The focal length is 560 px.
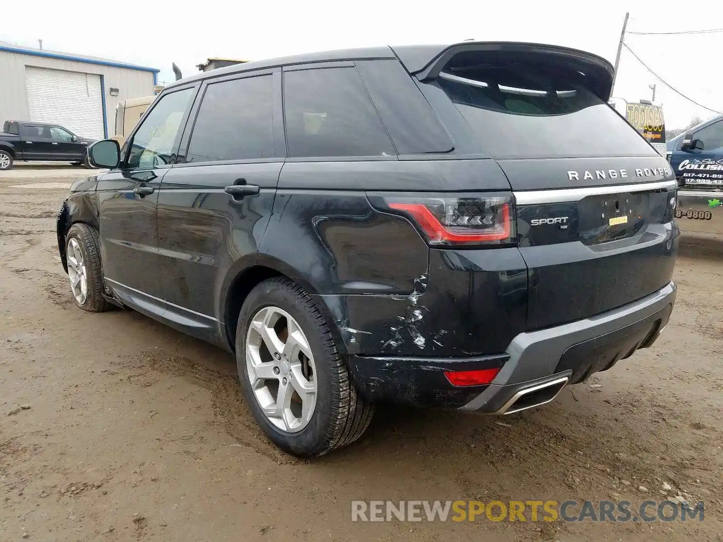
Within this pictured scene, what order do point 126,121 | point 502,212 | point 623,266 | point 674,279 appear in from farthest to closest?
point 126,121 → point 674,279 → point 623,266 → point 502,212

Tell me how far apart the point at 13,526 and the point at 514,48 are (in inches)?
109

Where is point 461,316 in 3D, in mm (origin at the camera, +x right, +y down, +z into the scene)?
(356, 162, 1988)

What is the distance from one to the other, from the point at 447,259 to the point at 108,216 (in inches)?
117

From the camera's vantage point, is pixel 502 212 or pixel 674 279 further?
pixel 674 279

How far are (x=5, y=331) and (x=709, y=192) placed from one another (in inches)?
320

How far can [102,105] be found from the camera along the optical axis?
99.4 feet

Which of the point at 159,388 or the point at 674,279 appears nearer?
the point at 159,388

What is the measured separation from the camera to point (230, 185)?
2795 mm

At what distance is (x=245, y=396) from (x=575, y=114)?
6.96 feet

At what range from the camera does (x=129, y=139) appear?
397 cm

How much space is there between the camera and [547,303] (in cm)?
207

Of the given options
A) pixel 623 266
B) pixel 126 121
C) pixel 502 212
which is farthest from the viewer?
pixel 126 121

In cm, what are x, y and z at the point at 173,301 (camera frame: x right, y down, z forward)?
(-114, 19, 340)

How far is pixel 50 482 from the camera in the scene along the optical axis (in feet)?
8.05

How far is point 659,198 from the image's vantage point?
8.58ft

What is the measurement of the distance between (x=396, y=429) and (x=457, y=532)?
792 mm

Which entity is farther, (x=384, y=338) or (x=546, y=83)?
(x=546, y=83)

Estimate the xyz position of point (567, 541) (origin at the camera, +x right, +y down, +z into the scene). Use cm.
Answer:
(79, 104, 214)

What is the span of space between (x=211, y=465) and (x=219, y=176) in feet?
4.68

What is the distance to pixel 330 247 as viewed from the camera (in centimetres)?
227

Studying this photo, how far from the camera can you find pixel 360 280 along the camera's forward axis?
2.19 m

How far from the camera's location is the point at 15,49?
86.1 ft
